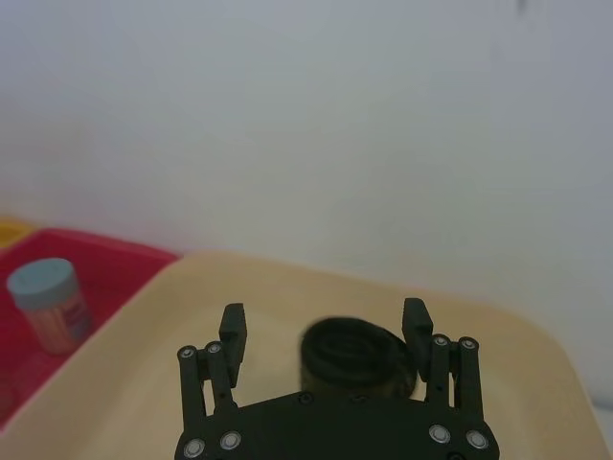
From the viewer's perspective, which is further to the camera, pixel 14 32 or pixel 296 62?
pixel 14 32

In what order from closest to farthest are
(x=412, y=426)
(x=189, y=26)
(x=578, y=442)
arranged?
(x=412, y=426) → (x=578, y=442) → (x=189, y=26)

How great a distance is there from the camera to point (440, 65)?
260 millimetres

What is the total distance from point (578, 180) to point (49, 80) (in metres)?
0.452

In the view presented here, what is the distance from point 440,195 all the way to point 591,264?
0.134 m

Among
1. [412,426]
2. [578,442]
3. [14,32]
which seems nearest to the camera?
[412,426]

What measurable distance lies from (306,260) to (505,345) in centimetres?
19.6

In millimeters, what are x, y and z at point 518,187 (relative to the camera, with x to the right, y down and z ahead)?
(162, -32, 286)

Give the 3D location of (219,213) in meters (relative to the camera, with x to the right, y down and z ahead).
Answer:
(-0.085, -0.016, 0.368)

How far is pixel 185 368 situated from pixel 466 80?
25.0 cm

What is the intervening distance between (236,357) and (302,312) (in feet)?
0.786

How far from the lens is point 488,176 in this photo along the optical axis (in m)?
0.288

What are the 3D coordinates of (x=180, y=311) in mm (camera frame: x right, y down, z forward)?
(-127, 83, 379)

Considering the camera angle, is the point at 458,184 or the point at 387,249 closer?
the point at 458,184

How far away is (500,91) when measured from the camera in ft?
0.848

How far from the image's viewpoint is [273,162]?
32.8 cm

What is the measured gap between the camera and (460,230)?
1.035ft

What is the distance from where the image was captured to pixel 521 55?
0.245 metres

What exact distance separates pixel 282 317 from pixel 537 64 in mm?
305

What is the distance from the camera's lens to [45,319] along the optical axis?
0.329 m

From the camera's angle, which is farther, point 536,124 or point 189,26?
point 189,26

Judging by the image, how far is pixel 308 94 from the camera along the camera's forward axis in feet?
0.957

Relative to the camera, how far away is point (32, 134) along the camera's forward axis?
380 millimetres
